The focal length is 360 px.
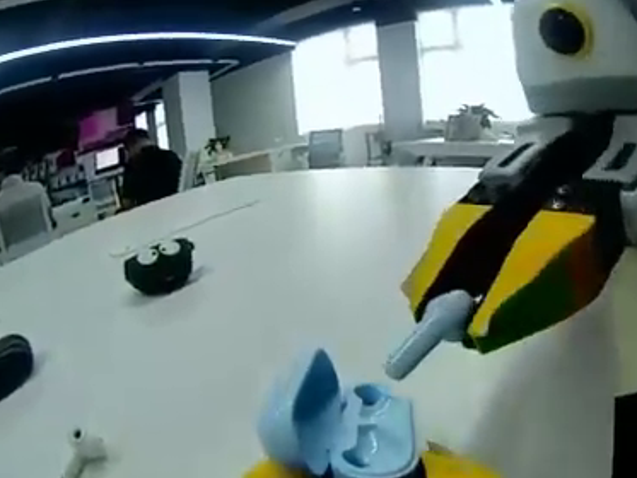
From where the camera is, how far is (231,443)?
13.4 cm

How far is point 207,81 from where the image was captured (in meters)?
6.302

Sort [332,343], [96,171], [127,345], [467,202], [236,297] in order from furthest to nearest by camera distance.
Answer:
1. [96,171]
2. [236,297]
3. [127,345]
4. [332,343]
5. [467,202]

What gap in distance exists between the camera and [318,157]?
4447 mm

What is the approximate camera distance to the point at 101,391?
176 millimetres

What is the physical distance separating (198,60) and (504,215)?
6733mm

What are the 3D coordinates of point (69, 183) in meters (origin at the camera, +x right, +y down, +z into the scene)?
(-4.353, -1.076, 5.112)

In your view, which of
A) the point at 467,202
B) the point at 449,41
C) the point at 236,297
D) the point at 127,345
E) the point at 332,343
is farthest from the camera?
the point at 449,41

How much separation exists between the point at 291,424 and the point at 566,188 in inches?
4.36

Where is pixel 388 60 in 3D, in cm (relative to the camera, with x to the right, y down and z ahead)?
(90.6, -257.9, 464.6)

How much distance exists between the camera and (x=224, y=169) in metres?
4.251

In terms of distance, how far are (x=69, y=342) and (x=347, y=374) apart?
0.792 ft

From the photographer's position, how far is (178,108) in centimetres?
607.0

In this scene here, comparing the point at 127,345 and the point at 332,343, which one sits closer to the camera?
the point at 332,343

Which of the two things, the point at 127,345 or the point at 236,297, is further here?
the point at 236,297

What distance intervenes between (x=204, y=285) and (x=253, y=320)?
96mm

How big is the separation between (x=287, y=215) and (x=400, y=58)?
4877 millimetres

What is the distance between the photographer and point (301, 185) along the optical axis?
2.661ft

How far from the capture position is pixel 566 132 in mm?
131

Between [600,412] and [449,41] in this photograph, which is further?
[449,41]

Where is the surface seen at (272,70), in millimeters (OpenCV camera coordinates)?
(-893, -2991, 5901)

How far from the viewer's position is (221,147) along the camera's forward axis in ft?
13.771

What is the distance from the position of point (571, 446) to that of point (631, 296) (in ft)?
0.505
